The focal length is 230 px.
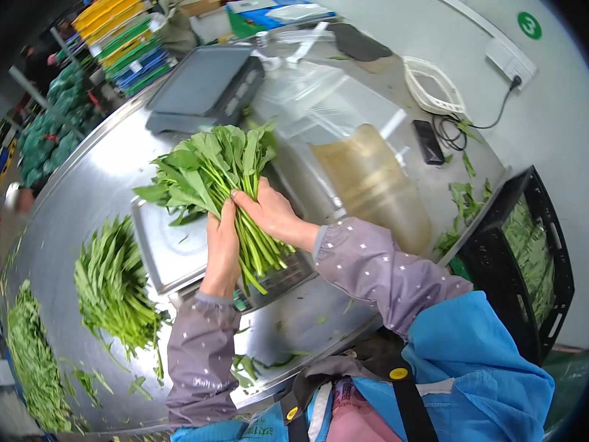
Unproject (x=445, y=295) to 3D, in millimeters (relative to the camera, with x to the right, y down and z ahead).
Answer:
(174, 83, 205)

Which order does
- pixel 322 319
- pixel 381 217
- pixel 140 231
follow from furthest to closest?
pixel 381 217
pixel 322 319
pixel 140 231

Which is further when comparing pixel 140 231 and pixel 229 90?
pixel 229 90

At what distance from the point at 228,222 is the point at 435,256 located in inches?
21.05

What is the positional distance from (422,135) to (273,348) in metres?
0.761

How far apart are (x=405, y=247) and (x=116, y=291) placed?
730mm

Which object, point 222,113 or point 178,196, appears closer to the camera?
point 178,196

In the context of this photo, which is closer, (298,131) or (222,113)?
(222,113)

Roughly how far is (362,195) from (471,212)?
393mm

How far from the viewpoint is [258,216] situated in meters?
0.307

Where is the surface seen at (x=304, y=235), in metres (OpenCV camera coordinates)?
(0.013, 0.019, 0.298)

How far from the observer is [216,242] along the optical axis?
28.5cm

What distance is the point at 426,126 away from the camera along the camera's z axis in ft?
2.078

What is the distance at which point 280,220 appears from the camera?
0.991 feet

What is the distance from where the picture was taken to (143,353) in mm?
425

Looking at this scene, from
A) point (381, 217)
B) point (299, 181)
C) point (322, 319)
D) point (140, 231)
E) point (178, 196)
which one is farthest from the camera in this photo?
point (299, 181)

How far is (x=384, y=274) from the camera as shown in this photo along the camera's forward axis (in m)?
0.251

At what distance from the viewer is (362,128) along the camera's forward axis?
1.890ft

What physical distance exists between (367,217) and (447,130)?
51.3 cm

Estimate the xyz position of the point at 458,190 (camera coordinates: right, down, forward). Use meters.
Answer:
(0.529, -0.100, 0.578)

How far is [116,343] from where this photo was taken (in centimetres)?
42.2

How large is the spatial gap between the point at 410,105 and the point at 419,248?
0.510 meters

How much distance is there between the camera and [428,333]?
18.9cm
